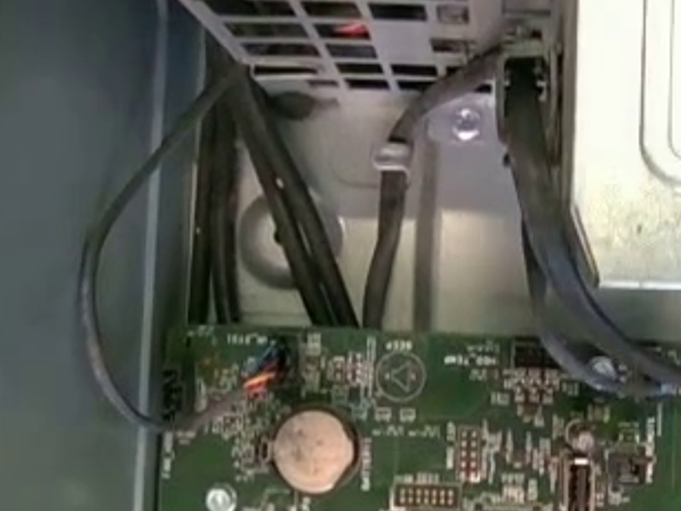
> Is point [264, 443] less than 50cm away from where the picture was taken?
Yes
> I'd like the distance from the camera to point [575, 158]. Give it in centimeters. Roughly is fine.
14cm
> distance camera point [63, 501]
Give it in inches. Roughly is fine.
7in
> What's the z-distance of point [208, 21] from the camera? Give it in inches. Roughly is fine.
7in
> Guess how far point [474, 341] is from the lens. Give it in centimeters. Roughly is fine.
22cm
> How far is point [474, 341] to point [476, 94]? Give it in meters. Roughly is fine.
0.06m
